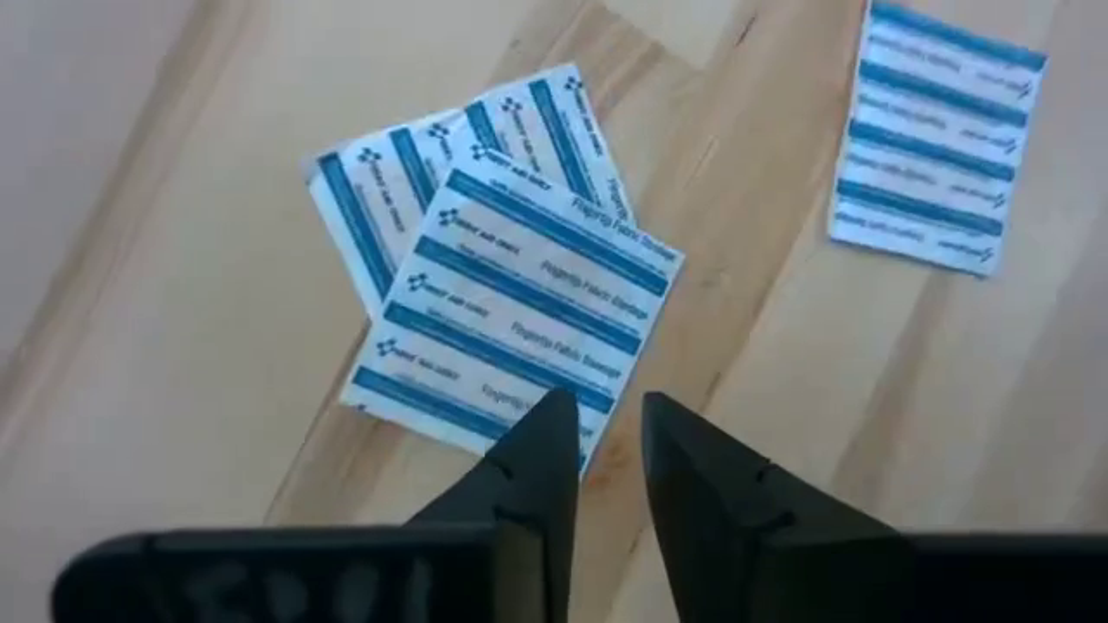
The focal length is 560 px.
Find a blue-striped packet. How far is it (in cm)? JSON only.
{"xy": [532, 286], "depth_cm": 13.1}
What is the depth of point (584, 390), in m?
0.14
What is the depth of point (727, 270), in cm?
14.3
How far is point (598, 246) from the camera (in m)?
0.13
